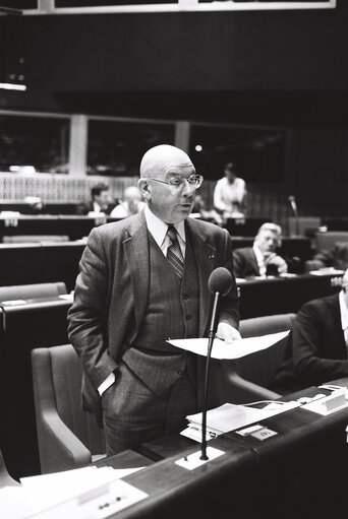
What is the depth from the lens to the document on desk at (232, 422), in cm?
168.1
